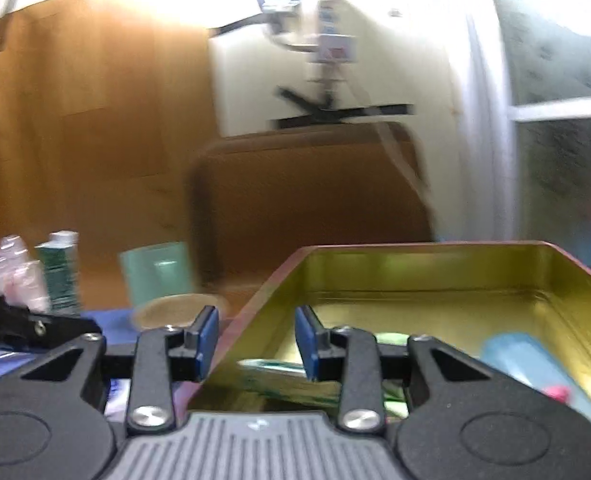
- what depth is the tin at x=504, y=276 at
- From the lens, the tin at x=504, y=276 is about 36.1cm away.
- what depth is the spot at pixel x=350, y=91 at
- From the lens, the spot at pixel x=350, y=91 is about 52.1cm away.
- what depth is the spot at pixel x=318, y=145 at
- From the lens, the spot at pixel x=318, y=145 is about 50.2cm away.
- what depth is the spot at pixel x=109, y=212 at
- From the lens, the spot at pixel x=109, y=212 is about 50.9cm away.
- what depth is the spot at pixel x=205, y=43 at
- From the lens, the spot at pixel x=205, y=43 is about 47.3cm away.
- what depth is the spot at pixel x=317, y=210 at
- From the lens, the spot at pixel x=317, y=210 is about 51.0cm away.
